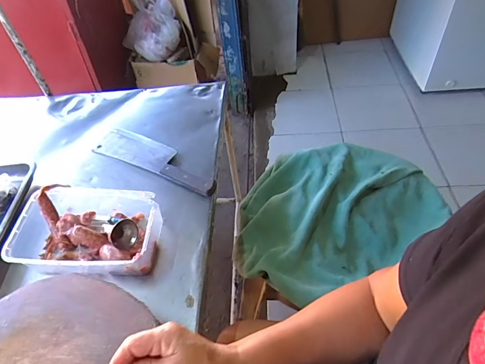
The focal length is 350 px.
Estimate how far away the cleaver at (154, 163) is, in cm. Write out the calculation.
Opposite edges: (101, 139), (215, 184)
Physical size ≈ 28.3 cm
Apparent size = √((215 − 101)² + (184 − 139)²) = 123 px
Distance from the camera = focal length × physical size / apparent size = 350 × 28.3 / 123 = 80.5 cm
